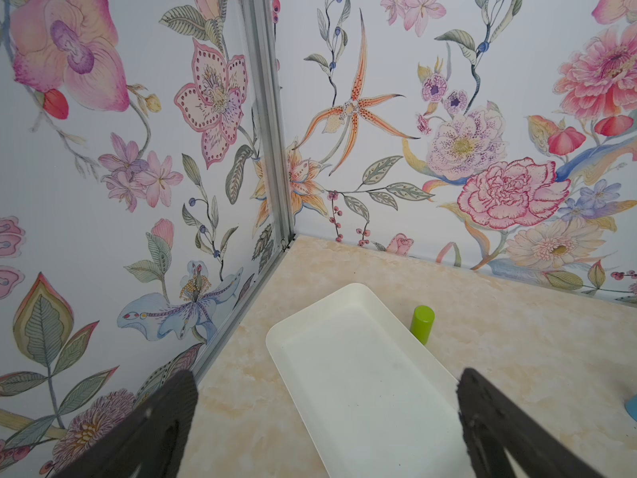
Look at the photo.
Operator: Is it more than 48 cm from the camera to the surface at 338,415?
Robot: Nope.
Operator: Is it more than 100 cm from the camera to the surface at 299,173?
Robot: Nope.
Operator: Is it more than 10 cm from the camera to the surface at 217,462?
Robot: Yep.
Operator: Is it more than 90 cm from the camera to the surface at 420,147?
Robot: Nope.
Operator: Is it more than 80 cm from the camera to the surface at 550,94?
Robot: Nope.
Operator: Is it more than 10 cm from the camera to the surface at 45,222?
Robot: Yep.
